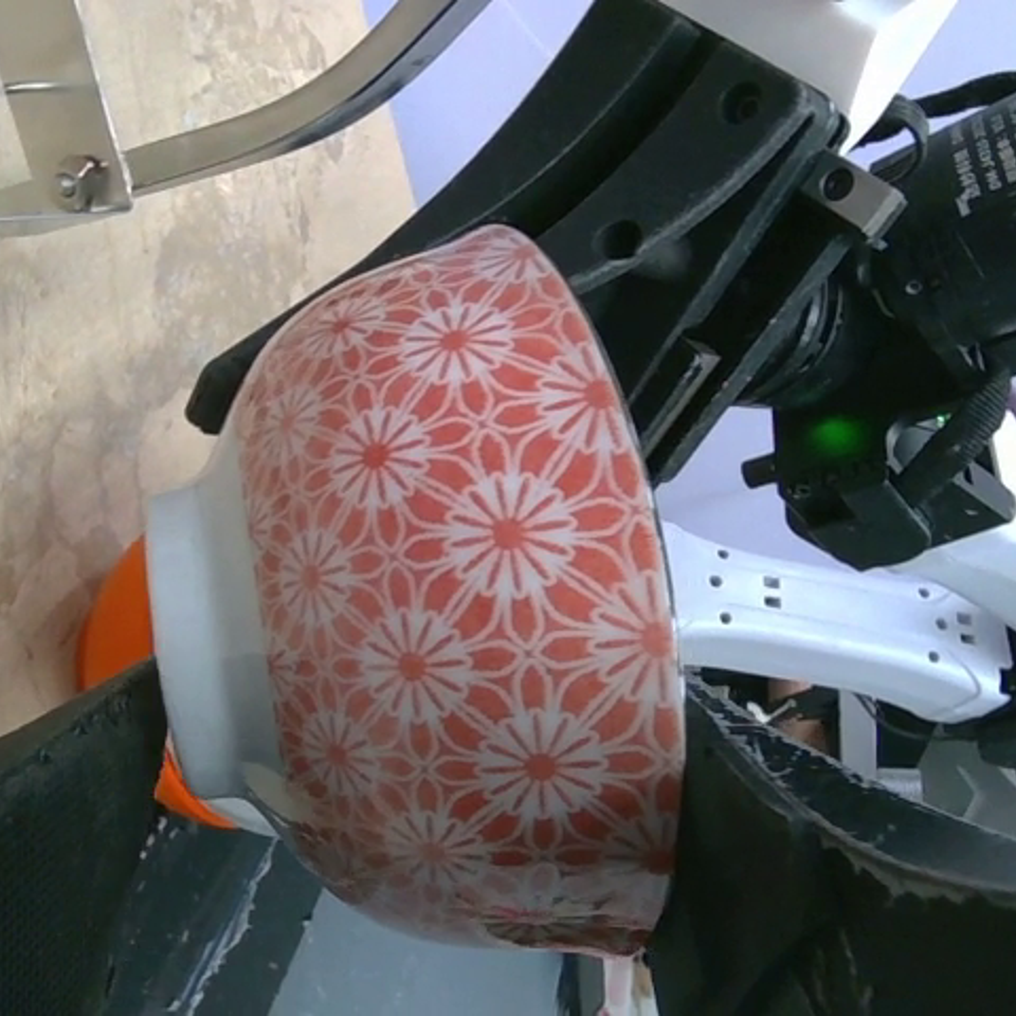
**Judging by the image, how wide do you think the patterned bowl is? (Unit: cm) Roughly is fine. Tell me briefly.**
From the image, the width of the patterned bowl is estimated at 6 cm.

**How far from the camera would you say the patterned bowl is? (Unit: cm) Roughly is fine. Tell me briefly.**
The patterned bowl lies at roughly 10 cm from the camera.

